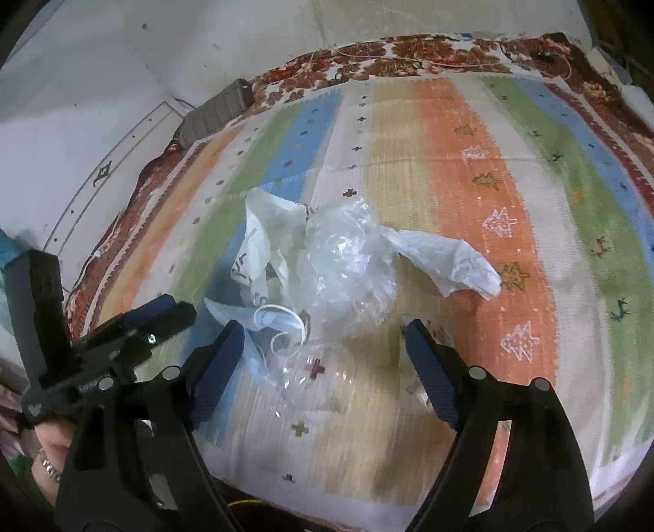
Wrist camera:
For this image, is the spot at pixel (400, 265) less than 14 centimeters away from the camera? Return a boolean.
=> False
